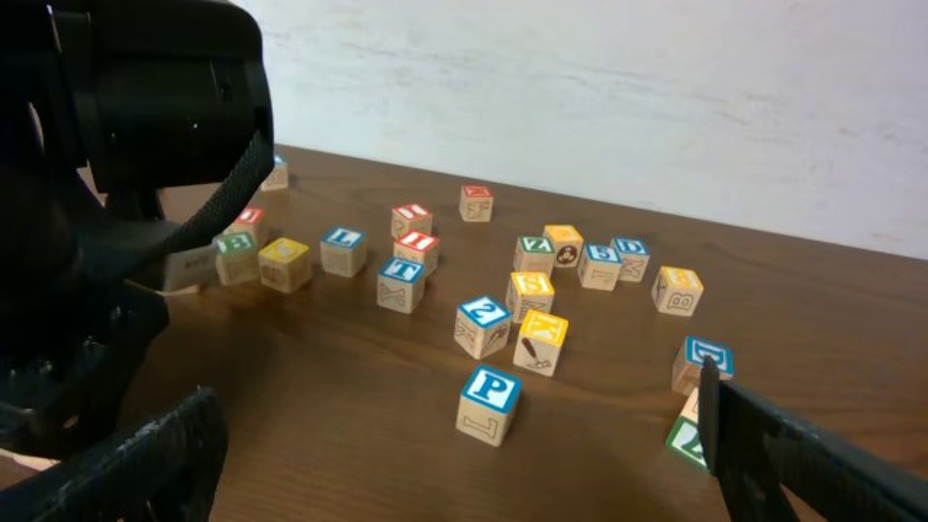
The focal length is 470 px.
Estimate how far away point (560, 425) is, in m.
0.298
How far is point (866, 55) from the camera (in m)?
0.477
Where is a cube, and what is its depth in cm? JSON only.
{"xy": [495, 386], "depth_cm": 27.8}
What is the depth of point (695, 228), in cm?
56.4
